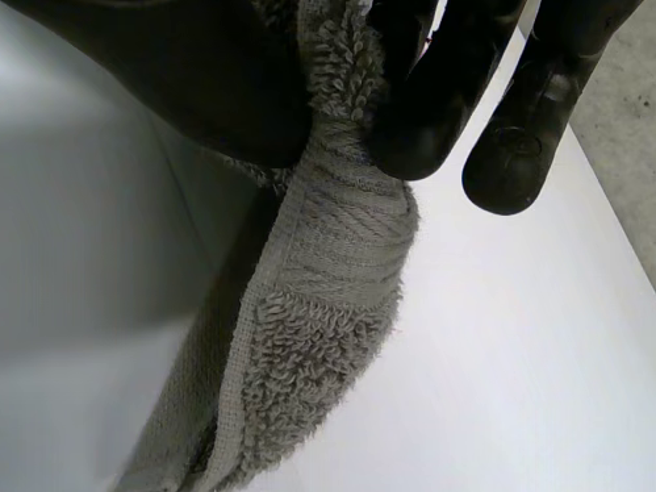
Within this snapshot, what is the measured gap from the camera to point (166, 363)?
0.458ft

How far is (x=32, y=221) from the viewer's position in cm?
12.9

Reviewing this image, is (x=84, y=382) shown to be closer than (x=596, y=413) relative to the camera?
Yes

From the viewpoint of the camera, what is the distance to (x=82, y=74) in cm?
15.2

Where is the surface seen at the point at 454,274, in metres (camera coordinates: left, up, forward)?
(-0.064, -0.014, 0.262)

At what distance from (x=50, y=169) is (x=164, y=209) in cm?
3.2

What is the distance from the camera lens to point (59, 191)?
5.35 inches

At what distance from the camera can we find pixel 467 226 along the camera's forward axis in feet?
0.960

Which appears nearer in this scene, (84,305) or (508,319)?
(84,305)

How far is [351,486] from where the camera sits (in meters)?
0.167

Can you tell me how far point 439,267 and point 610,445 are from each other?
17.0cm

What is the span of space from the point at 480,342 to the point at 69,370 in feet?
0.618

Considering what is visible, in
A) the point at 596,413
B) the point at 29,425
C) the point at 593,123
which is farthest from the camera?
the point at 593,123

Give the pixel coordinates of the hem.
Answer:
(346, 234)

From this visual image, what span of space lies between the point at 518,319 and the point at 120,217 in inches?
8.94

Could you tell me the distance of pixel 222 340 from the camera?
0.496 ft

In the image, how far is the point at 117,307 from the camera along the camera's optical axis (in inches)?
5.35

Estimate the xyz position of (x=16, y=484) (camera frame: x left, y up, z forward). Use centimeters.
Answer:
(6.3, -4.8, 10.9)
